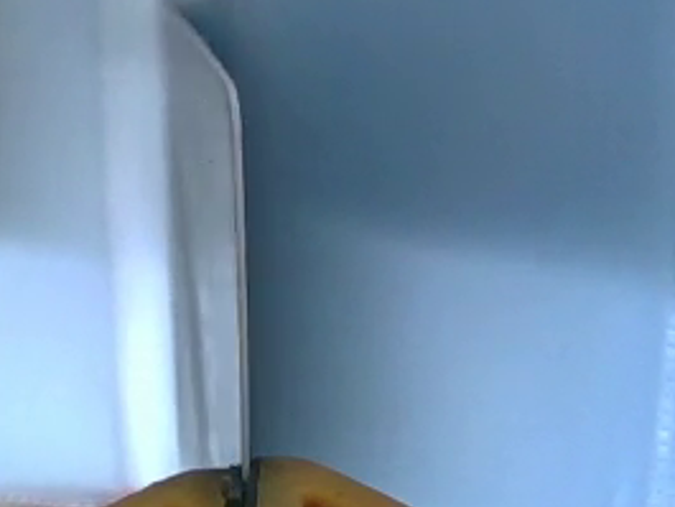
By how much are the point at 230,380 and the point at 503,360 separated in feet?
0.120

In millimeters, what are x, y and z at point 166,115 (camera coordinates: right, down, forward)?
(-22, -18, 128)

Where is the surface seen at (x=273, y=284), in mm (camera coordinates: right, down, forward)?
(-9, 4, 134)

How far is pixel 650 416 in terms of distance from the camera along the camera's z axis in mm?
133

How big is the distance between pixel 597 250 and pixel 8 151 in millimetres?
78

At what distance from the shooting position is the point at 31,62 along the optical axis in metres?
0.128

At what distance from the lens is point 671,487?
136 millimetres

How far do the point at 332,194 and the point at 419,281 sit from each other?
0.016 m

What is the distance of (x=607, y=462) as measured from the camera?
0.446 feet

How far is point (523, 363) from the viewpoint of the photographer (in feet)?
0.435

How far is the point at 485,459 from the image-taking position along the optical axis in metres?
0.139

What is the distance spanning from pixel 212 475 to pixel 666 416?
0.220 feet

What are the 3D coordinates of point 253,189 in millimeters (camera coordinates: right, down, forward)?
(-11, -8, 129)

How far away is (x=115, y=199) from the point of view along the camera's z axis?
0.437 ft

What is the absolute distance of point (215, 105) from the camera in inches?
4.93

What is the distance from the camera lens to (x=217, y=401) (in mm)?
141

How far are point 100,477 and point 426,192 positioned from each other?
68mm
